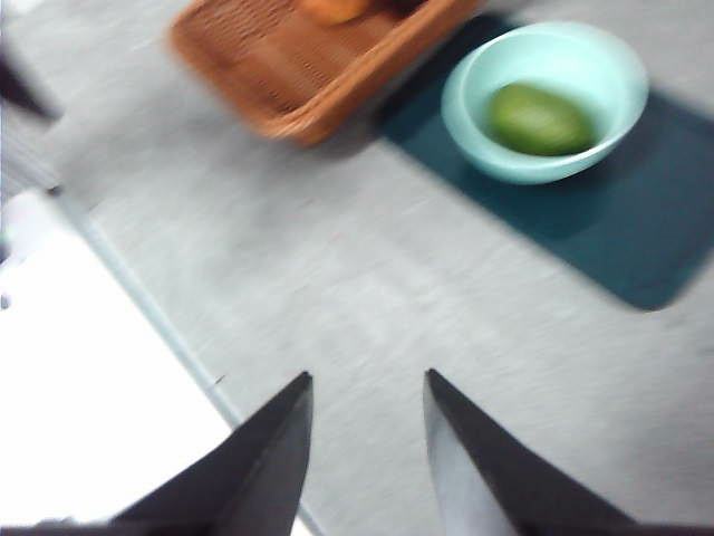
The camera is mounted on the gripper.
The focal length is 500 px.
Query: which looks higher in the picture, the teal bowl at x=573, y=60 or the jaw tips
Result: the teal bowl at x=573, y=60
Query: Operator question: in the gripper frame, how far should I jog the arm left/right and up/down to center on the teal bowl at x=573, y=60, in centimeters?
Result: 15.1 to the right and 7.9 up
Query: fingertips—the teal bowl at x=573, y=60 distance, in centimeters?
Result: 33.9
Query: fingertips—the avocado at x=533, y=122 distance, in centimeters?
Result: 27.8
